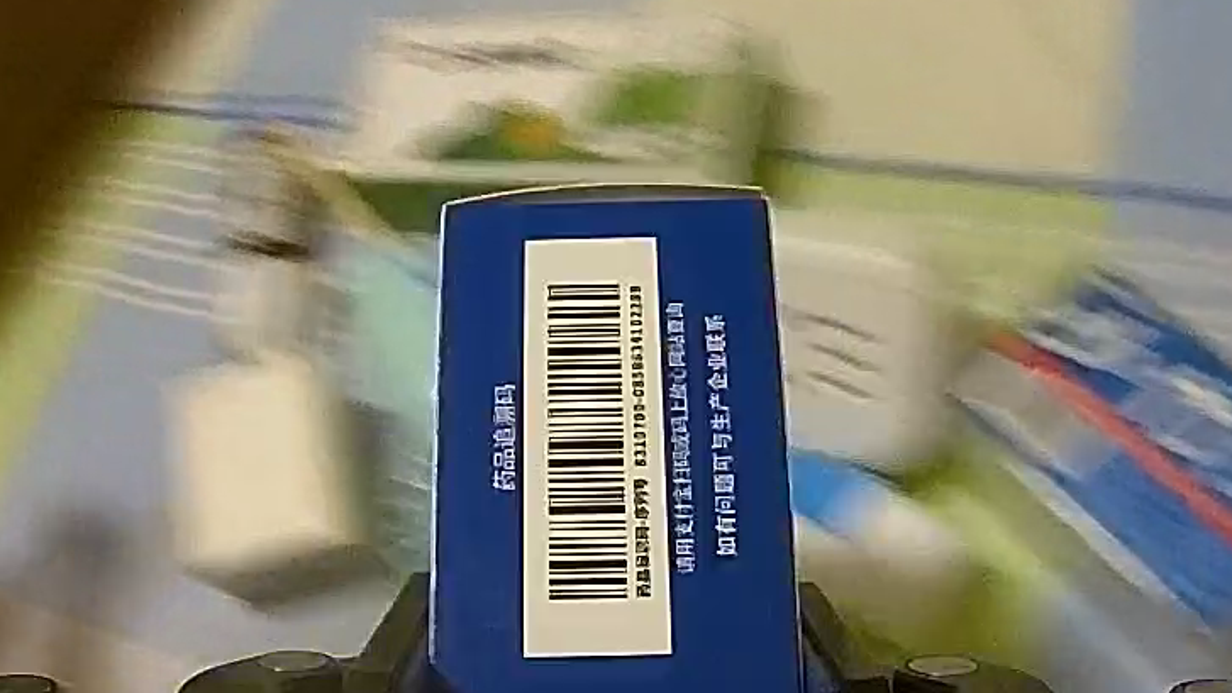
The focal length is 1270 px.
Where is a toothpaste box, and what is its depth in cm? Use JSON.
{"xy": [612, 544], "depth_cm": 11.8}
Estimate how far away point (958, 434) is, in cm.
27.7
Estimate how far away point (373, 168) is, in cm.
34.9
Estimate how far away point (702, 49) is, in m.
0.34
